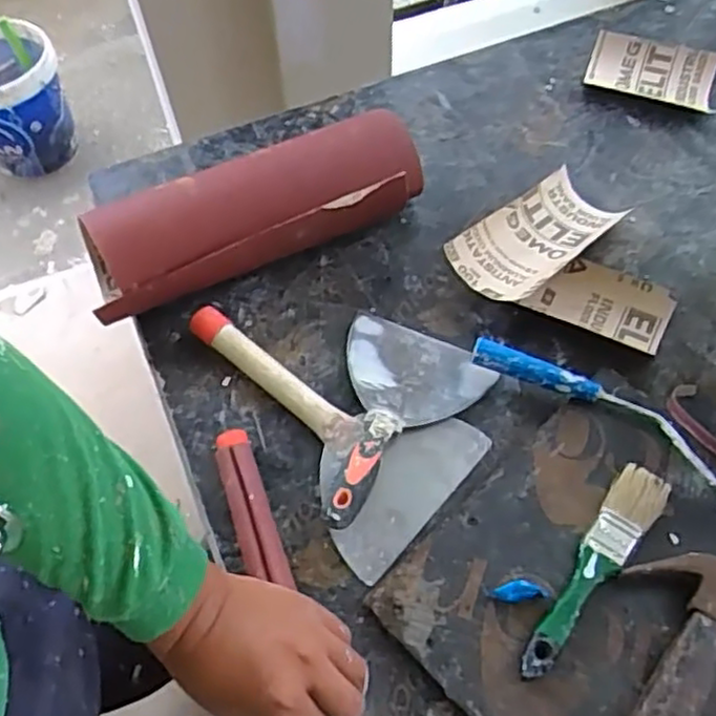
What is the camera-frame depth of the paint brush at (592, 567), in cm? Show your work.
Opposite edges: (652, 473), (534, 678)
Real span parallel to the image plane ≈ 17.7 cm
Span in pixels = √((652 − 534)² + (678 − 473)²) = 237 px
Focal length ≈ 730 px
Depth = focal length × real span ÷ span in pixels = 730 × 17.7 ÷ 237 = 54.5 cm
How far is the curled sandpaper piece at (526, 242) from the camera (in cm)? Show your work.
Opposite edges: (492, 300), (628, 210)
Real span parallel to the image plane ≈ 15.9 cm
Span in pixels = √((628 − 492)² + (300 − 210)²) = 163 px
Depth = focal length × real span ÷ span in pixels = 730 × 15.9 ÷ 163 = 71.2 cm
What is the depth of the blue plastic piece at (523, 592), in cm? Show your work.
Opposite edges: (489, 597), (542, 586)
Real span parallel to the image plane ≈ 4.0 cm
Span in pixels = √((542 − 489)² + (597 − 586)²) = 54 px
Depth = focal length × real span ÷ span in pixels = 730 × 4.0 ÷ 54 = 54.1 cm
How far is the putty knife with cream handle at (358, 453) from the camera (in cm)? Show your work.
Opposite edges: (194, 313), (432, 517)
Real span parallel to the image plane ≈ 27.2 cm
Span in pixels = √((432 − 194)² + (517 − 313)²) = 313 px
Depth = focal length × real span ÷ span in pixels = 730 × 27.2 ÷ 313 = 63.4 cm
